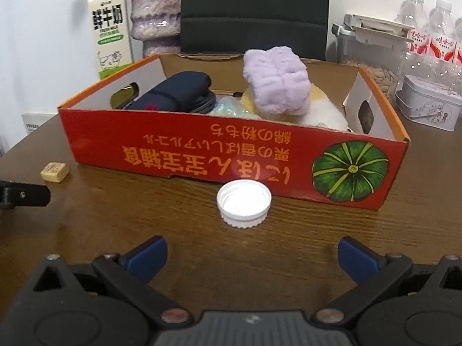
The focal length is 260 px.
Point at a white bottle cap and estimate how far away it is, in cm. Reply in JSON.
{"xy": [244, 202], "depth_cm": 19.5}
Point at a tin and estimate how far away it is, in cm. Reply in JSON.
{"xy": [430, 103], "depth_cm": 34.2}
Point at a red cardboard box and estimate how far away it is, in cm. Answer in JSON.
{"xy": [189, 155], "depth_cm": 21.1}
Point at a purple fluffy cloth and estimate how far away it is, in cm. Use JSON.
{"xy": [276, 85], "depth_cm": 22.6}
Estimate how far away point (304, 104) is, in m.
0.237
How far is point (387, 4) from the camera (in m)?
0.377
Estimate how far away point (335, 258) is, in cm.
17.3
